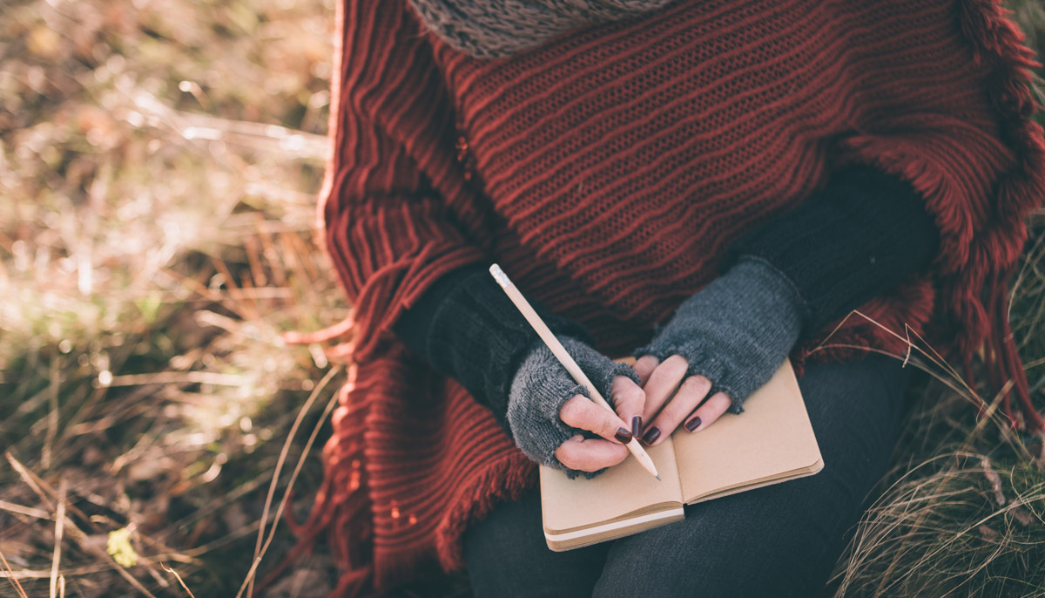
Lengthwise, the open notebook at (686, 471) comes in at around 0.178 m.
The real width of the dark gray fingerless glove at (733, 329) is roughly 0.074 m.
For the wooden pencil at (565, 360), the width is 0.008 m.
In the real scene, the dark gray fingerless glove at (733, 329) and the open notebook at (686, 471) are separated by 0.096 m, point to point.
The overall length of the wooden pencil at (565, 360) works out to 0.166 m.
